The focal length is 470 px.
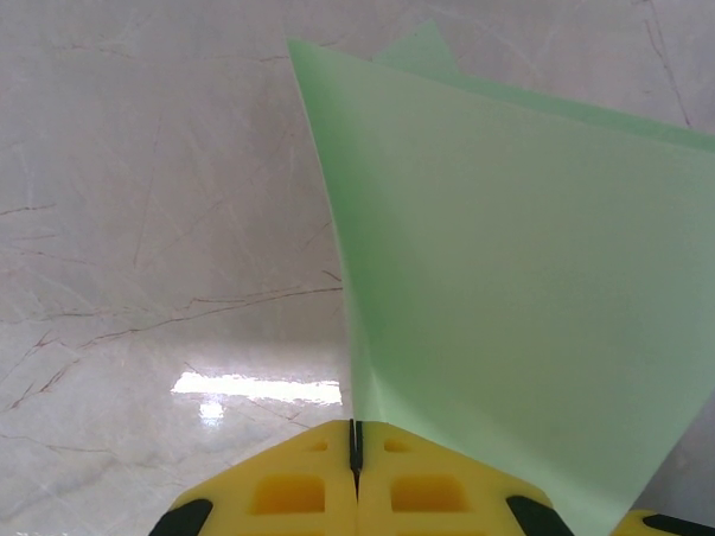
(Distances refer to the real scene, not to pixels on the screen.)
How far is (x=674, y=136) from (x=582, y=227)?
30 mm

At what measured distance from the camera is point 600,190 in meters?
0.112

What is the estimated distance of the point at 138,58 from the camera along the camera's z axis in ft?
0.319

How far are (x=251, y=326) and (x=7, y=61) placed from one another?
0.251ft

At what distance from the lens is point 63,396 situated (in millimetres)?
116

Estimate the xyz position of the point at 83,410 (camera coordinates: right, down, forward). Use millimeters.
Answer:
(-70, 37, 117)

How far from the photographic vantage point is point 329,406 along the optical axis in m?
0.123

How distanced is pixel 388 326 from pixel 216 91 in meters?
0.067

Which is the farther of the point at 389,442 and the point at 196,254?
the point at 196,254

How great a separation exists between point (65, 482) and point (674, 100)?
18.1 centimetres

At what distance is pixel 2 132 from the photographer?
0.099m

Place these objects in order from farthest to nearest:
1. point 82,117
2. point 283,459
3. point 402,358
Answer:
point 402,358
point 82,117
point 283,459

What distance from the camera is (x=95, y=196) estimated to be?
0.340 ft

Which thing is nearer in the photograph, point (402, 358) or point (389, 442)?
point (389, 442)

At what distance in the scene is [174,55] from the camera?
9.8cm

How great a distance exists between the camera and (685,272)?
0.120 meters

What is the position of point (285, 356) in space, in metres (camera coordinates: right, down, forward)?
(-0.018, 0.022, 0.118)

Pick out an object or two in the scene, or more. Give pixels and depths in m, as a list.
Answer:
- paper (515, 281): 0.116 m
